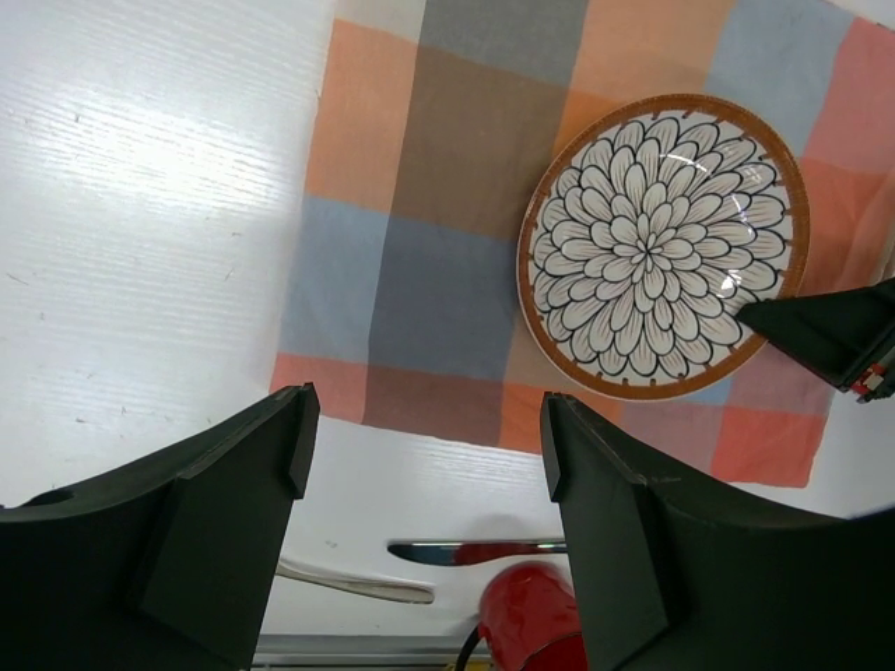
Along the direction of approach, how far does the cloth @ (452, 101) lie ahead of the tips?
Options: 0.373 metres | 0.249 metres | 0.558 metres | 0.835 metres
0.249 metres
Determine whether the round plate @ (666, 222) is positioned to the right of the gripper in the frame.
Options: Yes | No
Yes
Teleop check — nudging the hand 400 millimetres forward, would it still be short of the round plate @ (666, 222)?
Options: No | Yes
No
